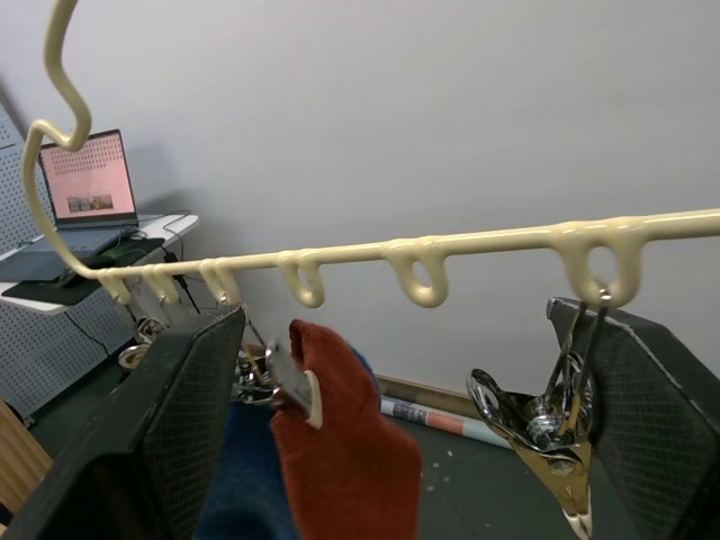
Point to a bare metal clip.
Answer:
[550,433]

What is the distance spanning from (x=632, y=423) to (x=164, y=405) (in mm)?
76

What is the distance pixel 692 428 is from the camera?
63 mm

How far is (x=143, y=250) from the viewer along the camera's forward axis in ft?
3.196

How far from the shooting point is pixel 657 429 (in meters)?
0.069

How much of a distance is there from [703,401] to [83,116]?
15.5 cm

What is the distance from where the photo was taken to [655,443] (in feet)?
0.227

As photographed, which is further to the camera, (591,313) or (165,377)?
(591,313)

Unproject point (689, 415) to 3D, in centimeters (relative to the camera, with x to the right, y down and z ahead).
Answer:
(4.7, 2.1, 6.3)

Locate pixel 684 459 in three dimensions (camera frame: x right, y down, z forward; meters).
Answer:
(0.047, 0.028, 0.064)

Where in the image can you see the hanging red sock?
[336, 451]

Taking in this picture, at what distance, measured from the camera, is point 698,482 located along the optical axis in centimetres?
6.3

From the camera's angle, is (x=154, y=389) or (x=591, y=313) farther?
(x=591, y=313)

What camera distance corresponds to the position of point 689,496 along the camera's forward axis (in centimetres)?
6.4

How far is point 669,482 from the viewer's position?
66mm

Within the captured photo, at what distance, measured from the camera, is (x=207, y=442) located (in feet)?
0.256

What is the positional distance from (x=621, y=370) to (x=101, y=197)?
1.281 meters
